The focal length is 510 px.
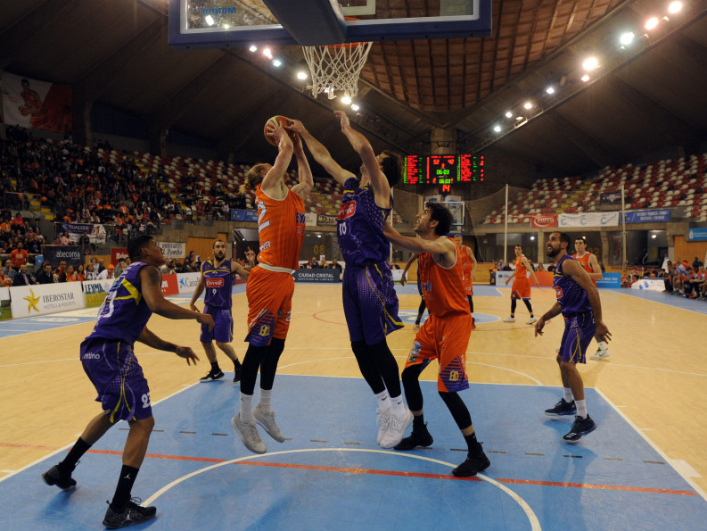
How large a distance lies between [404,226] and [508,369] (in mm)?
31334

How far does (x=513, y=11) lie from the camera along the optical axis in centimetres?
2124

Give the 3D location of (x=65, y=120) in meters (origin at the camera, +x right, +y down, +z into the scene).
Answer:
(-15.11, -7.57, 26.58)

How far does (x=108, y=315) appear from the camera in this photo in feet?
11.1

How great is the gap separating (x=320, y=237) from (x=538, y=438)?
118 feet

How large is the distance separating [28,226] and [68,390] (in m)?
15.0

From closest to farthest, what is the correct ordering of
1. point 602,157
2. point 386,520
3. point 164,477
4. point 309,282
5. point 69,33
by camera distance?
point 386,520 → point 164,477 → point 69,33 → point 309,282 → point 602,157

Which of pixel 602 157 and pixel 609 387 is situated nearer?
pixel 609 387

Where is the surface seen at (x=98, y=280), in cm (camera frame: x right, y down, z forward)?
(-839, 50, 1670)

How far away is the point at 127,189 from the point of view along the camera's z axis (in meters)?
26.3

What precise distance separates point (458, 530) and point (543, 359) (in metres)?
6.00

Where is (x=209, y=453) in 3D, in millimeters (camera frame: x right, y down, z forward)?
(-1204, 1567, 4255)

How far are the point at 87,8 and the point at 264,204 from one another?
22.5 metres

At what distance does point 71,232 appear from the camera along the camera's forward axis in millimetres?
19214

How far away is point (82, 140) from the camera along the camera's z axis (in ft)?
89.7

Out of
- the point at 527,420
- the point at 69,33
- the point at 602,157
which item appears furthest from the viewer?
the point at 602,157

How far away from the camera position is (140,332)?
359 centimetres

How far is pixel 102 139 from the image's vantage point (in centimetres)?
2904

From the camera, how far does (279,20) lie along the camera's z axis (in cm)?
474

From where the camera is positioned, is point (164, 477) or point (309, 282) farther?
point (309, 282)

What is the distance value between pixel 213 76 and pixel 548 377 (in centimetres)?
2660

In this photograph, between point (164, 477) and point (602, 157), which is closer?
point (164, 477)

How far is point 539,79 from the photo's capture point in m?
30.2
